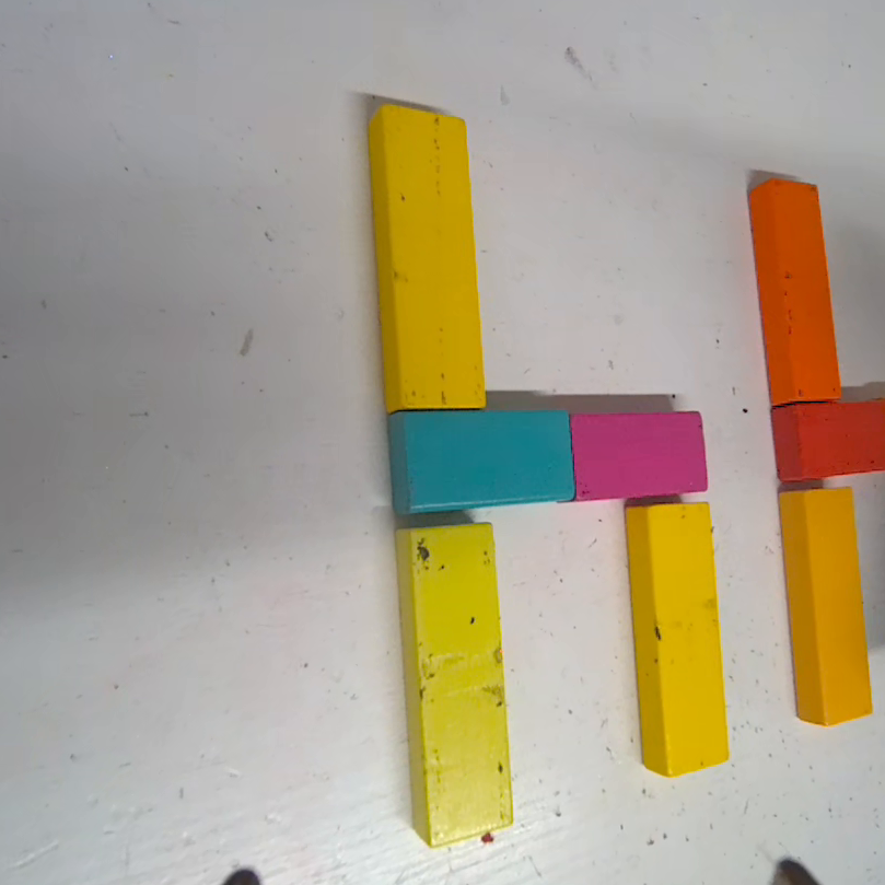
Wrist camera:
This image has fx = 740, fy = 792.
the long yellow block at 670,527 - width - 1.3 inches.
the long orange block at 779,204 camera depth - 12.2 inches.
measured depth of the long yellow block at 670,527 - 10.4 inches.
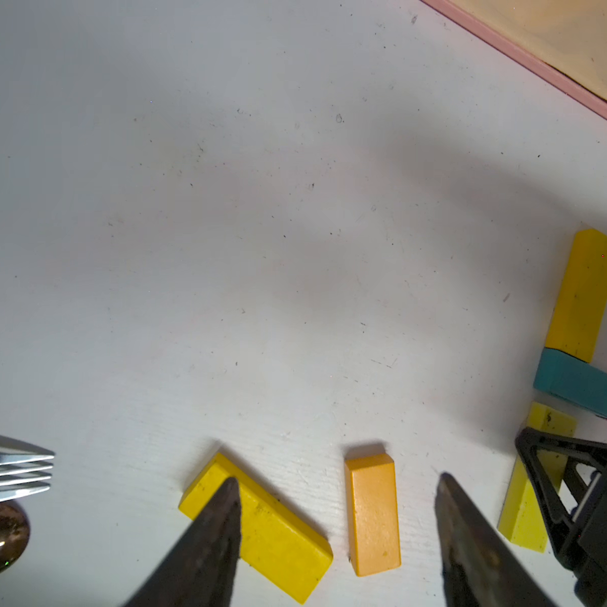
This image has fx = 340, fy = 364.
the yellow block at 584,289 camera depth - 9.8 inches.
